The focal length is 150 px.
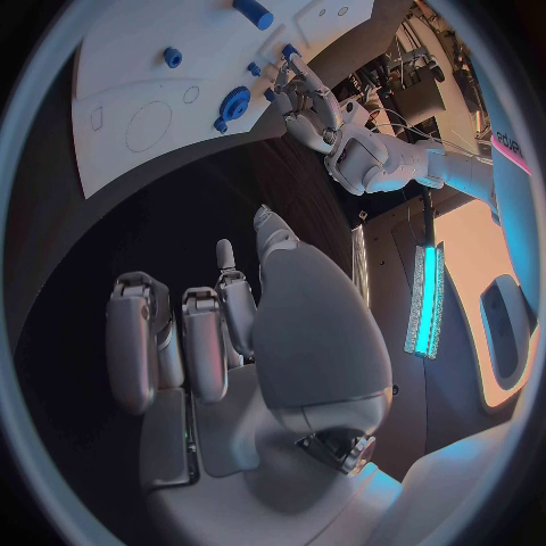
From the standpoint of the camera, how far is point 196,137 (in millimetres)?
219

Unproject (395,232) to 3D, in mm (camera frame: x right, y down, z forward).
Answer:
(1873, -475, 1786)

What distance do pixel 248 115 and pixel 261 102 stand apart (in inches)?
1.49

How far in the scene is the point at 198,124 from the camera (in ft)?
0.636

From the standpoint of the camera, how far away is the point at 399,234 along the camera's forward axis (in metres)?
1.697

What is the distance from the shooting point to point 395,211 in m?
2.008

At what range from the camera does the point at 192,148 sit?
25.0 centimetres

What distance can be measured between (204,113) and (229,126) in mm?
107

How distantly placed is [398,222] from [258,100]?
8.496 ft

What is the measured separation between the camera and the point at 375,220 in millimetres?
2306

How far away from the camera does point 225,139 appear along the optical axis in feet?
1.051

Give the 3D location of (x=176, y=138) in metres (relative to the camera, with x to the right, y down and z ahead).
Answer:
(-0.144, -0.170, 0.180)

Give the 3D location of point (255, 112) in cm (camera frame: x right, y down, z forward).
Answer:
(-3.2, -30.9, 29.1)

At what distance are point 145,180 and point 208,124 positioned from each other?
0.140 meters

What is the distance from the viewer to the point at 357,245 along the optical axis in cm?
227.2

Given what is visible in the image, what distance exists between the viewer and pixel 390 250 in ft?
5.573
